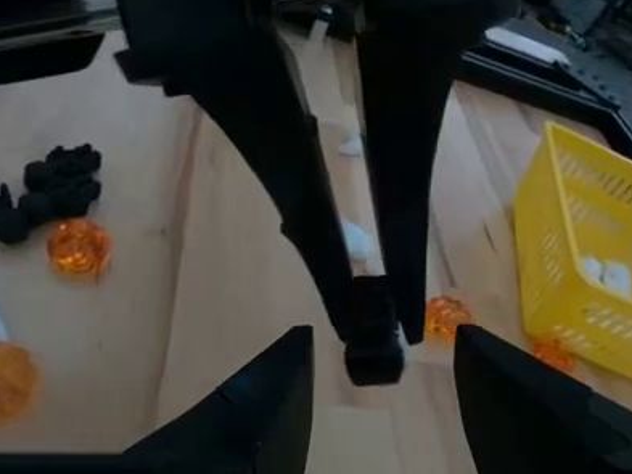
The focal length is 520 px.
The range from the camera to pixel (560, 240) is 26.0cm.
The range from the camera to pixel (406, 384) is 22.7cm.
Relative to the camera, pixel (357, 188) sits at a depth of 31.2cm.
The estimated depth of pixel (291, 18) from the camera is 42.3cm.
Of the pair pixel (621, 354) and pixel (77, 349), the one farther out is pixel (621, 354).
